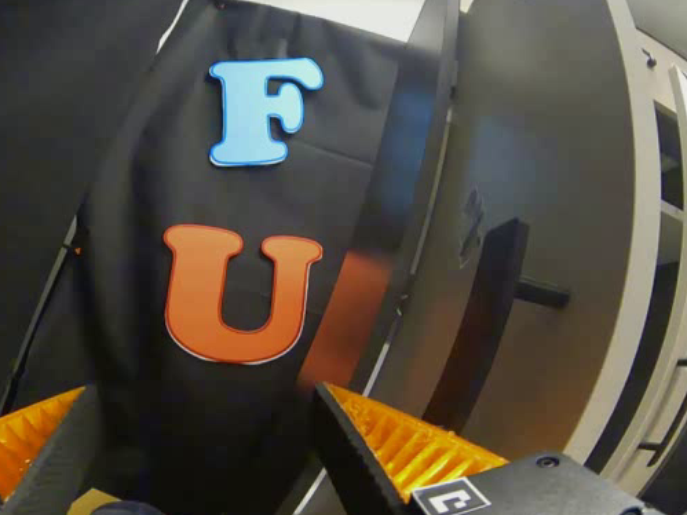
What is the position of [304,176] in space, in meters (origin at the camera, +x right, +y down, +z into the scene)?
(-0.071, -0.174, 0.825)

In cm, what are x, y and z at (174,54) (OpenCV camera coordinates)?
(-39.8, -57.1, 91.8)

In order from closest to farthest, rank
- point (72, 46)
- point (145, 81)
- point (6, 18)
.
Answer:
point (6, 18) → point (72, 46) → point (145, 81)

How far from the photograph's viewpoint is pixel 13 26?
17.76 inches

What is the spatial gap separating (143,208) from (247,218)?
0.217m

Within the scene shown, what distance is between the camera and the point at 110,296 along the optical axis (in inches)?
29.56

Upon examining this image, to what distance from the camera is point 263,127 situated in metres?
0.834

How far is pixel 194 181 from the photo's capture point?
2.603 feet

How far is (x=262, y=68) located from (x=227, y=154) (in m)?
0.251

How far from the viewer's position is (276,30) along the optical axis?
0.982 meters

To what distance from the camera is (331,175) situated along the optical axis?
83.5 centimetres

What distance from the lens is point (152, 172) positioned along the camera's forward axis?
0.796m

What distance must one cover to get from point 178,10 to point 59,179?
0.681 m

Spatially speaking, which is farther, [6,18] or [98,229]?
[98,229]

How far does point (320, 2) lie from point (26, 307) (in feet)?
5.492

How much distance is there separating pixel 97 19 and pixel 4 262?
23.20 inches

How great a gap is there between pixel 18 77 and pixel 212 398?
0.700 m

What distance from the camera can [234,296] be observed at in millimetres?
713

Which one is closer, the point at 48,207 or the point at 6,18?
the point at 6,18

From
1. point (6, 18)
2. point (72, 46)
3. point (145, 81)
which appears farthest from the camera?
point (145, 81)

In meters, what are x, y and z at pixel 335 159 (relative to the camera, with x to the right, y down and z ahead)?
(-0.012, -0.218, 0.848)

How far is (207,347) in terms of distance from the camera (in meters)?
0.688

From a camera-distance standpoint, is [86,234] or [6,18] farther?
[86,234]
